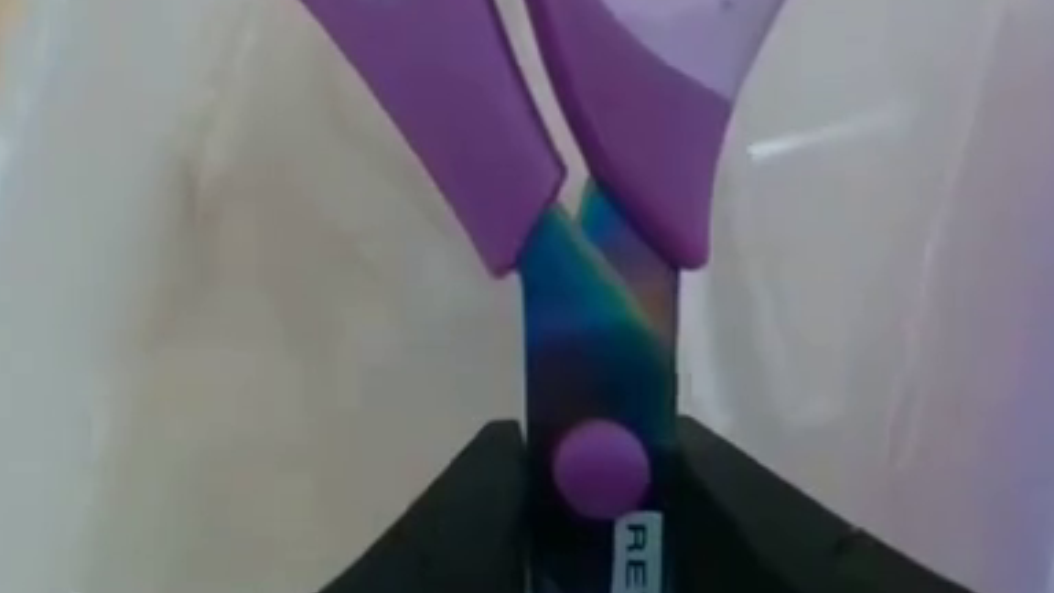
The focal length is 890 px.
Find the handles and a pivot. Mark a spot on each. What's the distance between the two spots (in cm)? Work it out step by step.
Handles: at (435, 34), depth: about 8.4 cm
Pivot: at (594, 465), depth: about 8.4 cm
Gap in the image plane: about 4.4 cm
Depth gap = 8.4 - 8.4 = 0.0 cm
Distance = sqrt(gap in the image plane^2 + depth gap^2) = sqrt(4.4^2 + 0.0^2) = 4.4 cm
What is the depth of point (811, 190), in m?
0.14
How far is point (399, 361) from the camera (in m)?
0.13
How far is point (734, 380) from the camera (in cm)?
13.4
